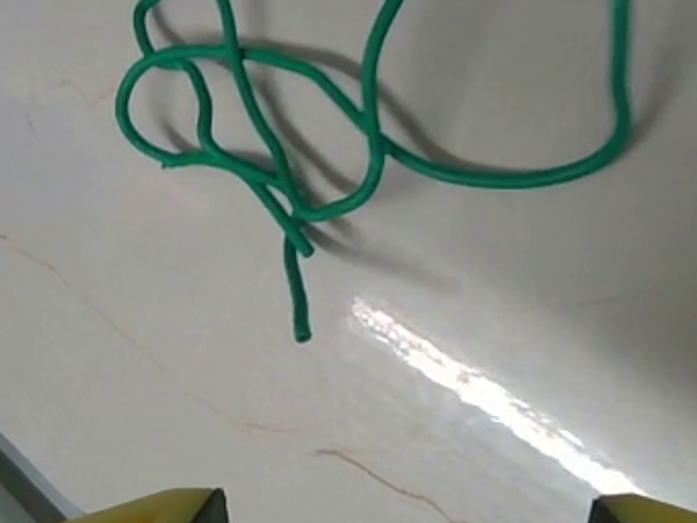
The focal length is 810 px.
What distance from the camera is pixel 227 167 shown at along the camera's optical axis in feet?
0.61

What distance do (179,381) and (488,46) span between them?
111mm

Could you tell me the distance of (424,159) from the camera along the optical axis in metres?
0.16

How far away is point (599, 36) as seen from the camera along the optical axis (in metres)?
0.14

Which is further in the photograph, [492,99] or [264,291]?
[264,291]

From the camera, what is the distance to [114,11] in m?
0.21

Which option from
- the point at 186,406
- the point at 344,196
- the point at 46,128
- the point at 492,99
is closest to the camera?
the point at 492,99

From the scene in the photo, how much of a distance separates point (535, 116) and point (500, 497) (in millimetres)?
74

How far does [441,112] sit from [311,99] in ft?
0.10

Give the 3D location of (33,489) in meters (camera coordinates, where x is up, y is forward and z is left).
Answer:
(-0.065, 0.238, 0.090)

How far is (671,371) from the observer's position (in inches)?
5.44

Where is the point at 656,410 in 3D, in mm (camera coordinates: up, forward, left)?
(-26, 140, -55)

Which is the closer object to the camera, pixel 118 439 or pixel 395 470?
pixel 395 470

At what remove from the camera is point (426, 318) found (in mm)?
164

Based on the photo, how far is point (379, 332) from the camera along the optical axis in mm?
171

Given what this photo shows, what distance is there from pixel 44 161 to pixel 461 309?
0.13 m

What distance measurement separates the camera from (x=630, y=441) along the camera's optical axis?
143 millimetres

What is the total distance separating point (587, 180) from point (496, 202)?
0.060 feet

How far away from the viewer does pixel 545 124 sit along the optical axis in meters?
0.15

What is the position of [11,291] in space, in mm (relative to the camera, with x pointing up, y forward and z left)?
(-8, 237, 96)

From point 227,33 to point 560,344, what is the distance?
0.330 ft

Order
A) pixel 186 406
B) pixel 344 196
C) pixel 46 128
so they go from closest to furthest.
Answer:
pixel 344 196 < pixel 186 406 < pixel 46 128

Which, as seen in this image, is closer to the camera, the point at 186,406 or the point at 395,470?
the point at 395,470
